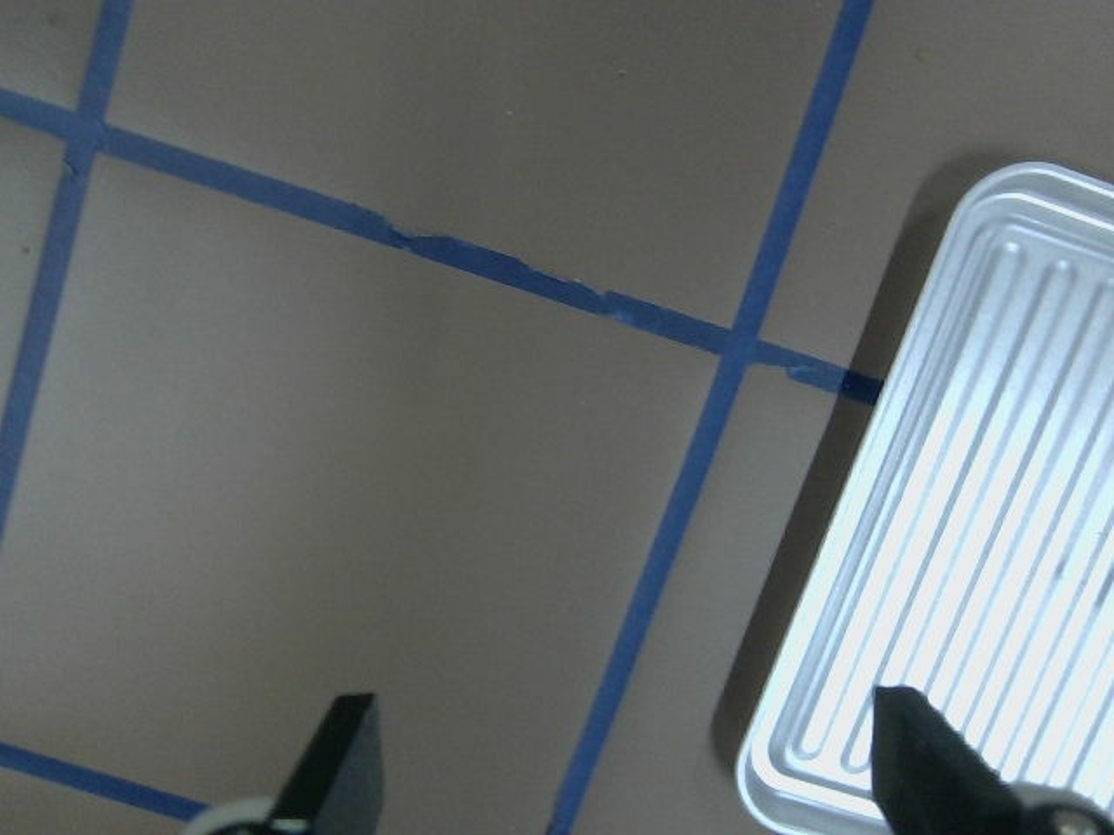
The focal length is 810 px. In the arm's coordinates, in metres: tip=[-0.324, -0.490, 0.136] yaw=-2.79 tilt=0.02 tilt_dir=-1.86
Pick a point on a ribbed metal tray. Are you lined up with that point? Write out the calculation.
Ribbed metal tray: at (958, 587)
Where the gripper would land: (589, 535)
Gap right in the picture ≈ 0.138 m
Gap up in the picture ≈ -0.023 m
Picture right, in the arm's axes = (cos(yaw), sin(yaw)) = (cos(-2.79), sin(-2.79)) = (-0.939, -0.344)
Picture up, in the arm's axes = (-sin(yaw), cos(yaw)) = (0.344, -0.939)
Move = gap right · picture right + gap up · picture up = 0.138 · (-0.939, -0.344) + (-0.023) · (0.344, -0.939) = (-0.137, -0.026) m
Goal = tip + move = (-0.324, -0.490) + (-0.137, -0.026) = (-0.461, -0.516) m
Length of the move = √((-0.137)² + (-0.026)²) = 0.139 m
Lined up (within 0.02 m)? 0.139 ≥ 0.02, so no
